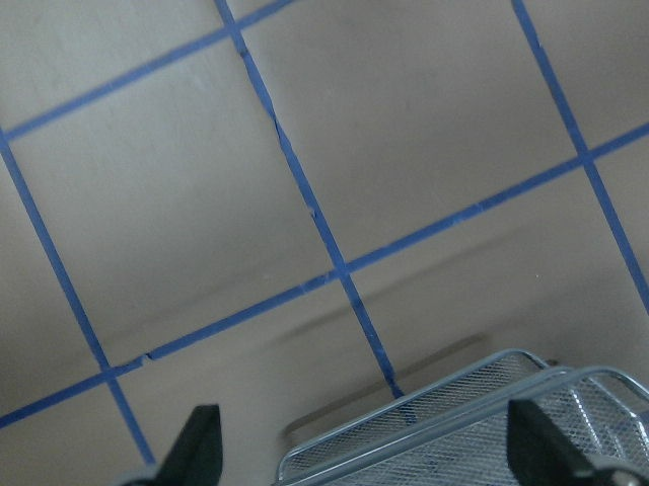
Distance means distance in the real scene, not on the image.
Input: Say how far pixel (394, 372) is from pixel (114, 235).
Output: approx. 28.7 centimeters
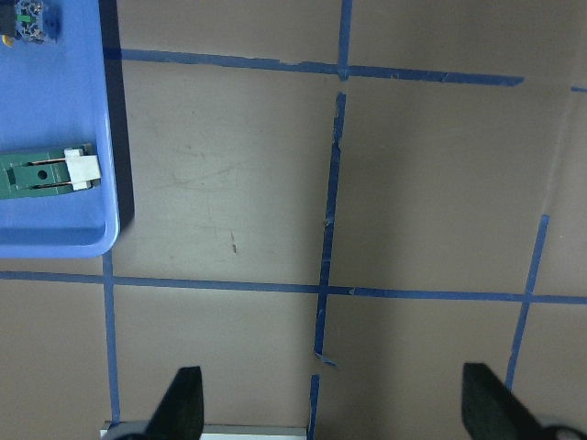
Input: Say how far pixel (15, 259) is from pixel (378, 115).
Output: approx. 42.0 centimeters
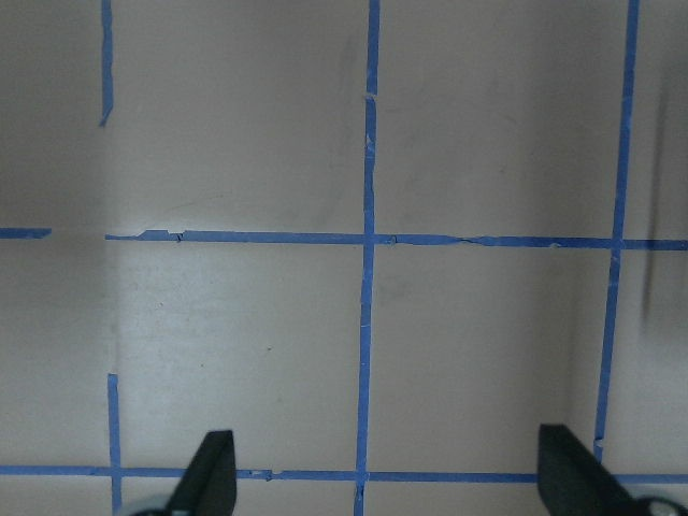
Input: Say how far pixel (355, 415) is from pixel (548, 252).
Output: approx. 24.6 centimeters
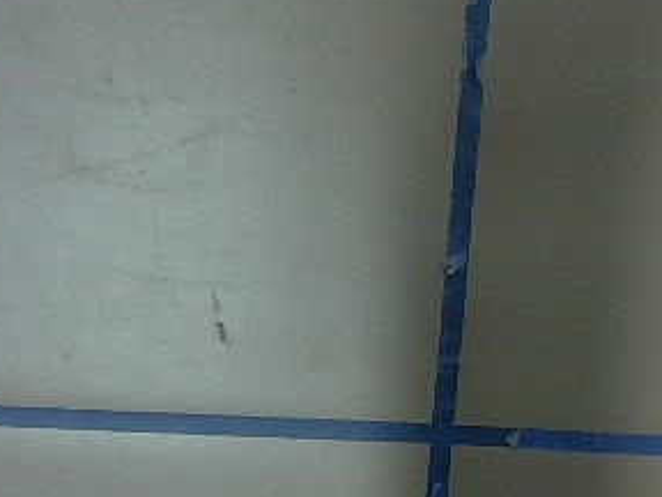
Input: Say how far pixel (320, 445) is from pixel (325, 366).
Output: approx. 3.8 centimeters
